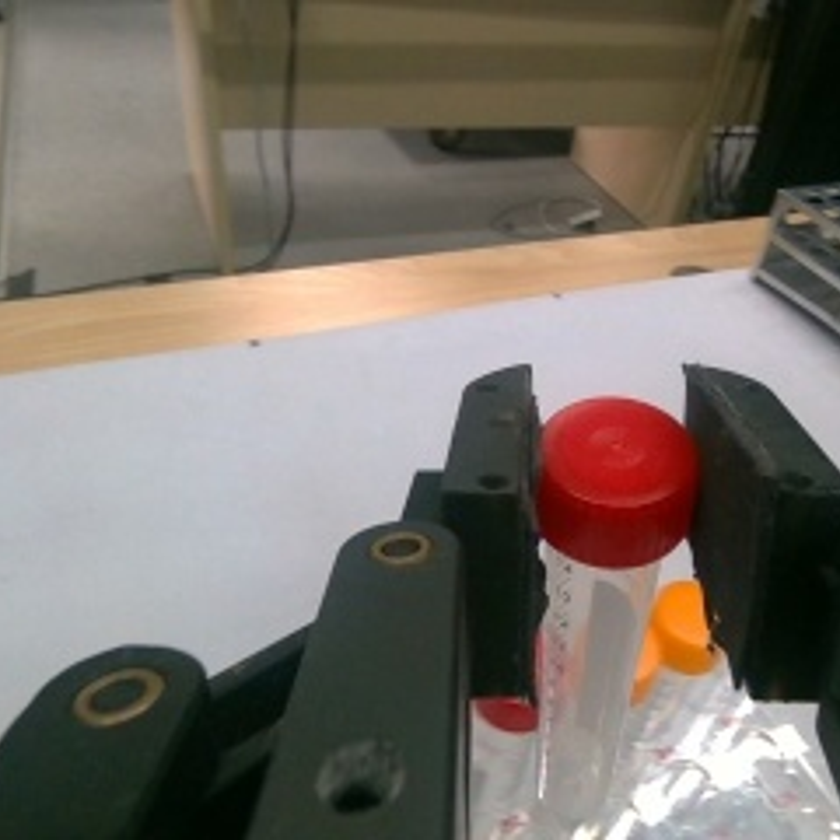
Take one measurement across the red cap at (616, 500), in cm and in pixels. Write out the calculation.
Physical size: about 2.2 cm
Edge pixels: (616, 400), (616, 565)
Size in the image = 565 - 400 = 165 px
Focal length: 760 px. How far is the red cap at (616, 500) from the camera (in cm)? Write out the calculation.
Depth = focal length * physical size / size in the image = 760 * 2.2 / 165 = 10.1 cm
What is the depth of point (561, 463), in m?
0.096
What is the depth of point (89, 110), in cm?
223.3
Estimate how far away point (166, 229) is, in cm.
179.9
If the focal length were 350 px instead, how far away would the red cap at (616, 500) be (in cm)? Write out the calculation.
Depth = focal length * physical size / size in the image = 350 * 2.2 / 165 = 4.7 cm
